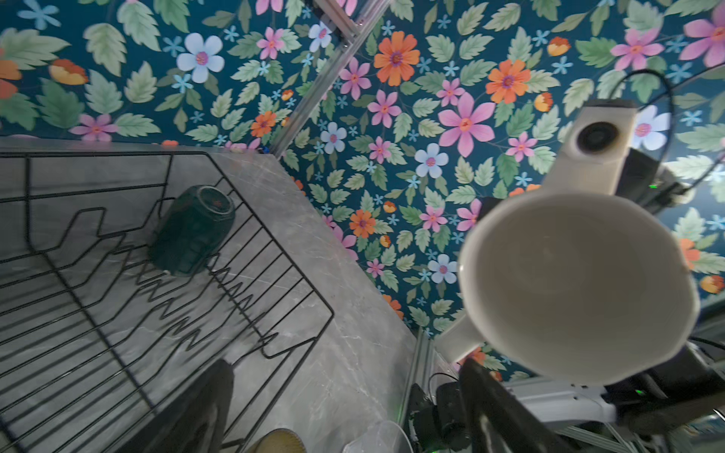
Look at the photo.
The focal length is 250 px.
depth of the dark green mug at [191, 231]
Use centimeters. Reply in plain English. The estimated depth of the dark green mug at [191, 231] from the camera is 32.3cm.
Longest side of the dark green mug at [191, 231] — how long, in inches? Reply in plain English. Physically, the dark green mug at [191, 231] is about 5.1in in length.
